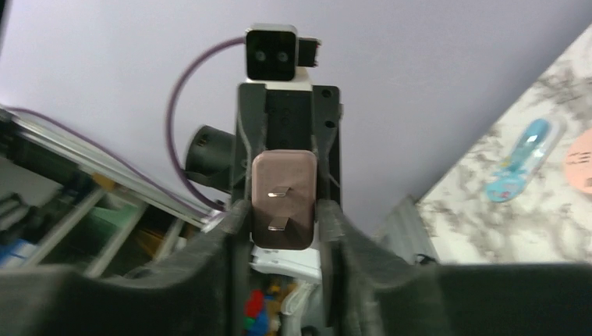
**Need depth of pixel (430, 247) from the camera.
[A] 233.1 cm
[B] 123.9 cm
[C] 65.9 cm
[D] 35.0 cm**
[C] 65.9 cm

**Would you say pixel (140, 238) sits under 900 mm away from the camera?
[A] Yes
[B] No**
[B] No

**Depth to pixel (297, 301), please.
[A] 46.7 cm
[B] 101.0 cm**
[B] 101.0 cm

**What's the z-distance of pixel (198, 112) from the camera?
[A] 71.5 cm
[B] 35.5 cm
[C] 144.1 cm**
[A] 71.5 cm

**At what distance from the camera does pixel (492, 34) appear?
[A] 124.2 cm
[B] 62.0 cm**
[B] 62.0 cm

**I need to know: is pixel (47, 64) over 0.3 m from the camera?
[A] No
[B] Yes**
[B] Yes

